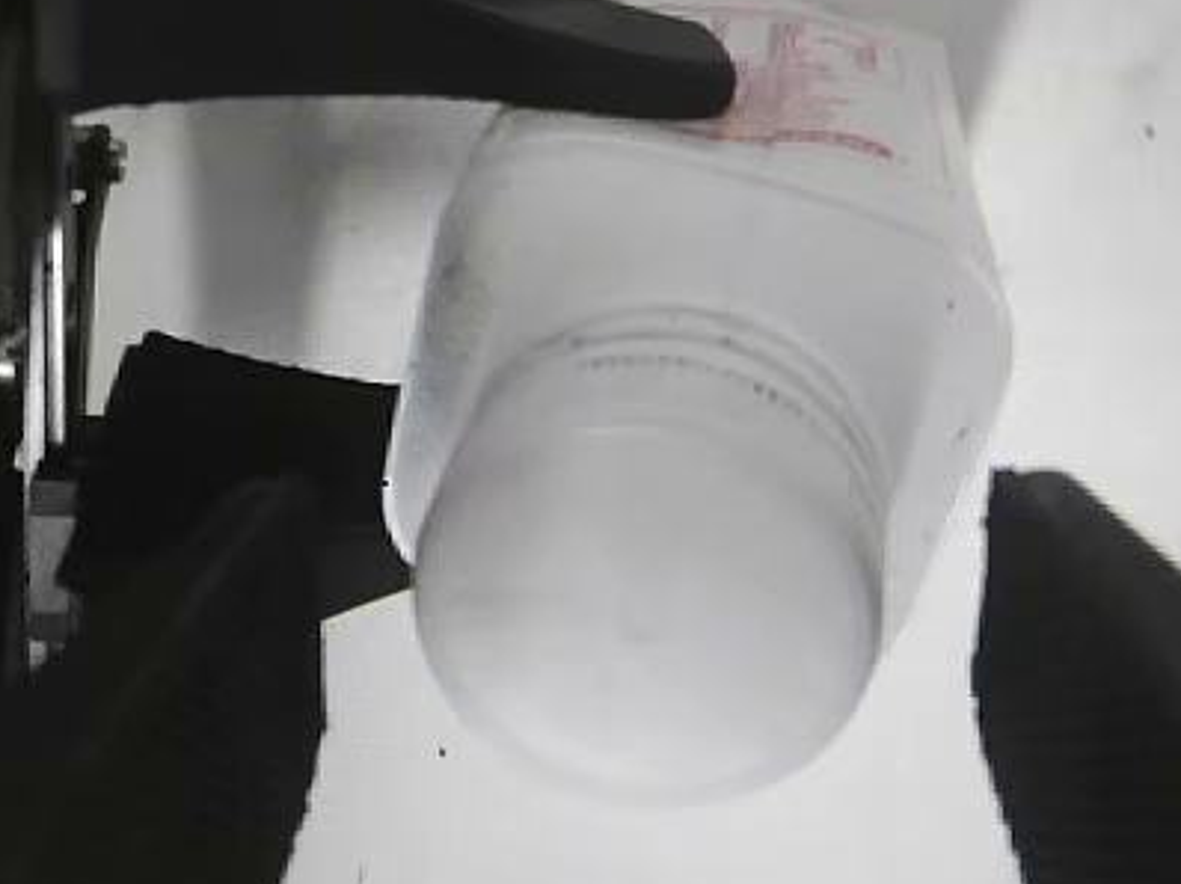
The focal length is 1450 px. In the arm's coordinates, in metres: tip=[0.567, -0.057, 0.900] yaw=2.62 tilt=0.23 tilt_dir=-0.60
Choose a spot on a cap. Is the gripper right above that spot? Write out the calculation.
Cap: pixel (645, 633)
Spot straight below the gripper: (652, 583)
Offset right in the picture ≈ 0.000 m
Offset up in the picture ≈ -0.002 m
Picture right, in the arm's axes = (cos(yaw), sin(yaw)) = (cos(2.62), sin(2.62)) = (-0.867, 0.498)
Picture up, in the arm's axes = (-sin(yaw), cos(yaw)) = (-0.498, -0.867)
Move = offset right · picture right + offset up · picture up = 0.000 · (-0.867, 0.498) + (-0.002) · (-0.498, -0.867) = (0.001, 0.002) m
Target = tip + move = (0.567, -0.057) + (0.001, 0.002) = (0.568, -0.055) m
Distance to move = √(0.001² + 0.002²) = 0.002 m
Lined up (within 0.02 m)? 0.002 < 0.02, so yes
